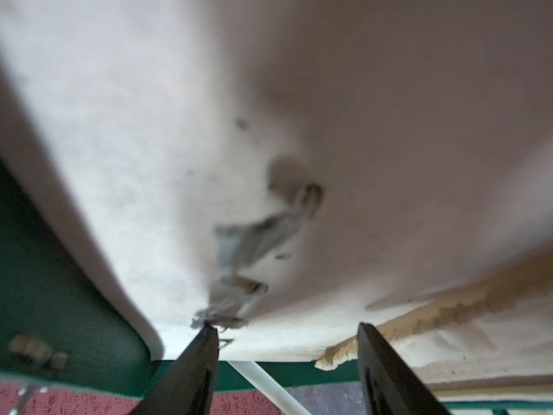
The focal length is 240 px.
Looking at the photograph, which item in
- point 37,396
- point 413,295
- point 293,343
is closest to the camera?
point 413,295

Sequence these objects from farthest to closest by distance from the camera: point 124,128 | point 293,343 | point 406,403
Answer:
point 293,343 > point 406,403 > point 124,128

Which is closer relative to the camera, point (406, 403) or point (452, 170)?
point (452, 170)

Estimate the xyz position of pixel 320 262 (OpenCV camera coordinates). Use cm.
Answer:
(1.1, 1.3, 6.1)

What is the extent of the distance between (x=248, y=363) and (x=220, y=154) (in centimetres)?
15.8

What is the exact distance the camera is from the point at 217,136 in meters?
0.03

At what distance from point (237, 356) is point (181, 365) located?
0.273 feet

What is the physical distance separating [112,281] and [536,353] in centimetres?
15.5

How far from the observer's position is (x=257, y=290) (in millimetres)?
72

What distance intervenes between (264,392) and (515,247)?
0.15 metres

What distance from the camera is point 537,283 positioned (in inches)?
2.56

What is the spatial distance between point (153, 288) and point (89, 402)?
681mm

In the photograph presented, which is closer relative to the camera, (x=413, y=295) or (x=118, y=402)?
(x=413, y=295)

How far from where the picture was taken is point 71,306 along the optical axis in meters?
0.06

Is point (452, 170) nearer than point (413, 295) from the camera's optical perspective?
Yes

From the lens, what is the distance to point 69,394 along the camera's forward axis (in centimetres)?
51.7

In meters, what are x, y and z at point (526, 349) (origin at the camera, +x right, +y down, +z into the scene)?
(0.104, 0.055, 0.095)

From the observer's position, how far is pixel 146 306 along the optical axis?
78mm

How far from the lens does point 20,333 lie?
0.05 meters

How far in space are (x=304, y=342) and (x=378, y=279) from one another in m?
0.08

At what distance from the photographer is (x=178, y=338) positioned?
11.3 centimetres

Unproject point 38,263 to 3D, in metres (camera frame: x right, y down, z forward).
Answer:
(-0.045, 0.010, 0.047)

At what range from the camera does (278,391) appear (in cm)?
15.1
